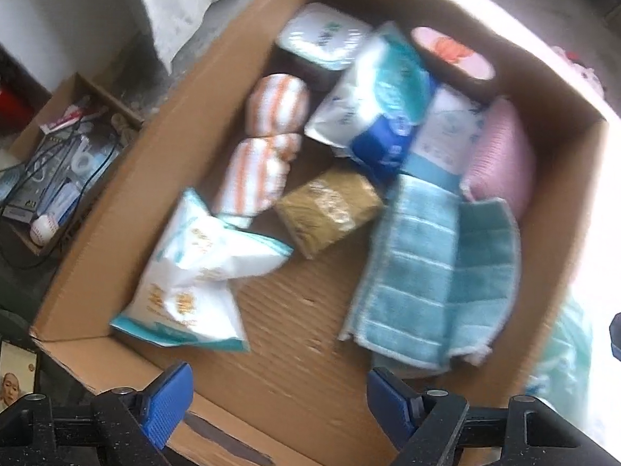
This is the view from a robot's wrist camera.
Looking at the picture, what's the actual width of the brown packet at (321, 212)? Answer in cm.
Answer:
Best guess: 5.0 centimeters.
Checking: how far is the brown packet at (321, 212) from the white snack-like bag at (182, 303)? Answer in cm.
Answer:
Roughly 12.4 centimeters.
real length of the brown packet at (321, 212)? Answer in cm.
Answer:
About 7.5 centimeters, I think.
Calculate the distance from the cardboard box at (279, 412) to the blue-and-white pack at (371, 116). Answer in cm.
Answer:
They're about 24.4 centimeters apart.
